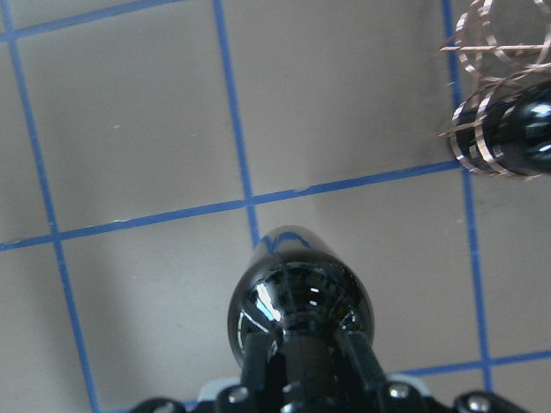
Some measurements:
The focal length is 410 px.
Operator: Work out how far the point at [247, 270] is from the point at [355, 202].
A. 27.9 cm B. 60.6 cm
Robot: A
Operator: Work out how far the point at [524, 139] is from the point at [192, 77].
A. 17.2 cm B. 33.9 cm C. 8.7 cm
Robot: B
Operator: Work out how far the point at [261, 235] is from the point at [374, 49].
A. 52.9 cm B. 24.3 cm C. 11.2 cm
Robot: B
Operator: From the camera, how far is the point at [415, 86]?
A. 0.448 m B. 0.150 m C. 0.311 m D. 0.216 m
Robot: A
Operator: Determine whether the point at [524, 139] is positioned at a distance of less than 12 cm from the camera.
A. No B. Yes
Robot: A
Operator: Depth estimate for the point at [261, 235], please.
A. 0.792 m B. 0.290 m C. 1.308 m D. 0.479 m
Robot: D
